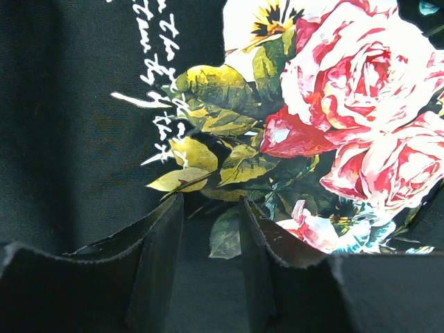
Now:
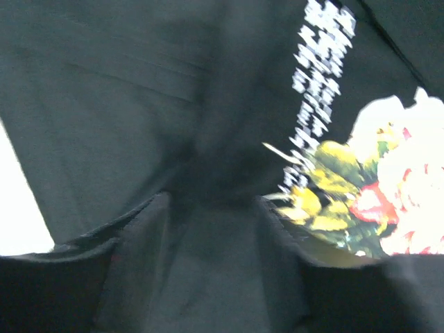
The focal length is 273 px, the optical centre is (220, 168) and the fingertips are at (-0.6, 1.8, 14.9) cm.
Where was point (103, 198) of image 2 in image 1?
out of view
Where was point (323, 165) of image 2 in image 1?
[200, 100]
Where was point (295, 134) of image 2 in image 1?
[146, 70]
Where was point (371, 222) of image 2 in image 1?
[296, 157]
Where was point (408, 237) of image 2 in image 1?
[354, 166]
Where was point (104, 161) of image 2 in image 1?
out of view
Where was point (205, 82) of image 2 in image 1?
out of view
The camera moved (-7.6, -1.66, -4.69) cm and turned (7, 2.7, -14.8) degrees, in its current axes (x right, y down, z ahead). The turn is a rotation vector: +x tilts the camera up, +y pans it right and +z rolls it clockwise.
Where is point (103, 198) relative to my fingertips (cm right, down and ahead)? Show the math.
Same point in image 1: out of view, so can't triangulate
Depth by eye ≈ 18.0 cm
Right of the camera = (x - centre x) × depth / focal length = (103 - 220) × 18.0 / 273 = -7.7 cm
Down from the camera = (y - centre y) × depth / focal length = (198 - 168) × 18.0 / 273 = 2.0 cm
Offset = (right, down, depth) - fingertips = (-7.7, 2.0, 18.0) - (-0.6, 1.8, 14.9) = (-7.1, 0.2, 3.1) cm
Between the fingers? no
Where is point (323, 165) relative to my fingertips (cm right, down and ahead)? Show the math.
Same point in image 1: (200, 100)
Lens distortion: small
Corrected for the turn = (200, 100) rotated by (-7, -2.7, 14.8) degrees = (201, 130)
Shift in x = 201 - 323 = -122 px
Pixels from centre = 201 - 220 = -19 px
Depth = (focal length × move right - pixels from centre × move ahead) / shift = (273 × (-7.6) - (-19) × (-4.69)) / (-122) = (-2074.8 - 89.11) / (-122) = -2163.91 / (-122) = 17.7 cm
Right of the camera = (x - centre x) × depth / focal length = (323 - 220) × 17.7 / 273 = 6.7 cm
Down from the camera = (y - centre y) × depth / focal length = (165 - 168) × 17.7 / 273 = -0.2 cm
Offset = (right, down, depth) - fingertips = (6.7, -0.2, 17.7) - (-0.6, 1.8, 14.9) = (7.3, -2.0, 2.8) cm
Between the fingers? no
